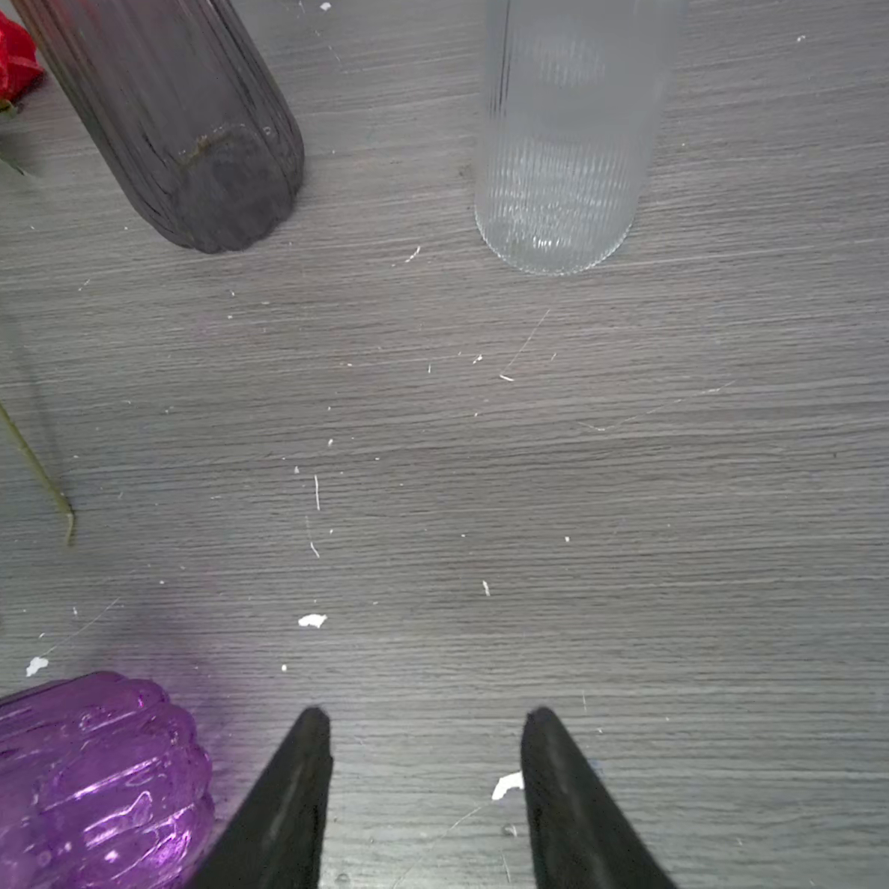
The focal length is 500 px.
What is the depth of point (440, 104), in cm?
31.3
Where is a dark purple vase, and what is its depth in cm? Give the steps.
Location: (159, 70)
Edge pixels: (92, 138), (254, 46)
Span in the image = √((254 − 92)² + (138 − 46)²) = 186 px
Physical span ≈ 8.6 cm
Depth = focal length × physical span / span in the image = 500 × 8.6 / 186 = 23.1 cm
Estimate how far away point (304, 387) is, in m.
0.27
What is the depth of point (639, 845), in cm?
6.2
